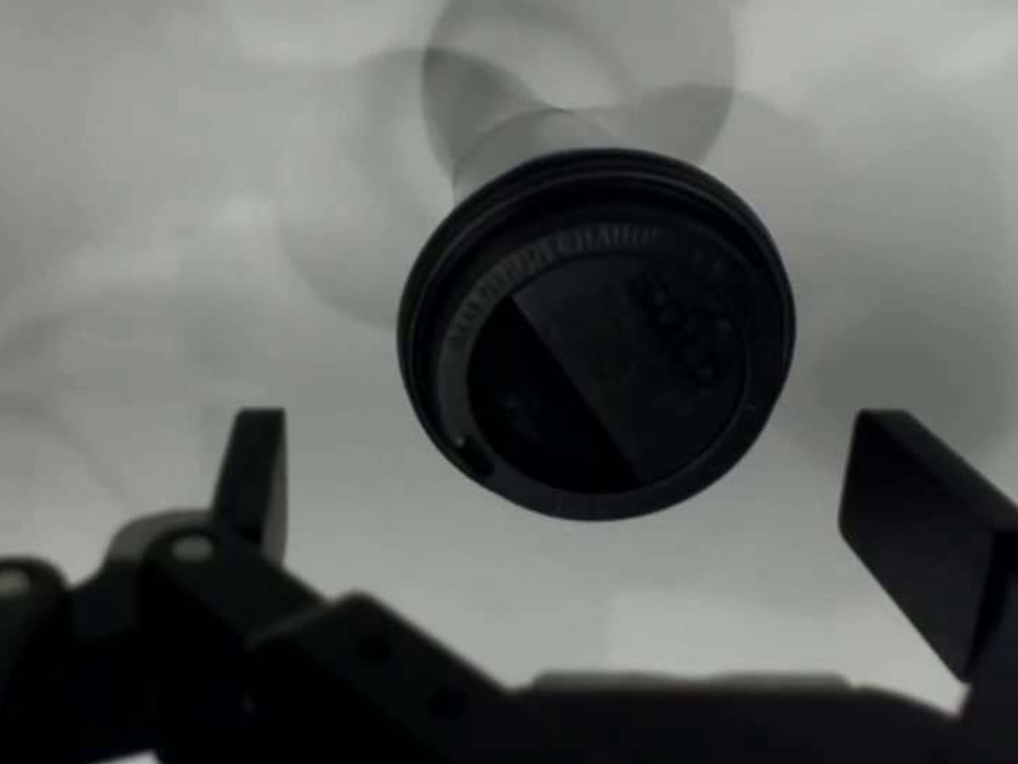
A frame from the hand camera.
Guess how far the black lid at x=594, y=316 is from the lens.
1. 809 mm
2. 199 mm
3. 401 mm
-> 2
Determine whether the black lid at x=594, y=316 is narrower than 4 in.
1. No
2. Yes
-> 2
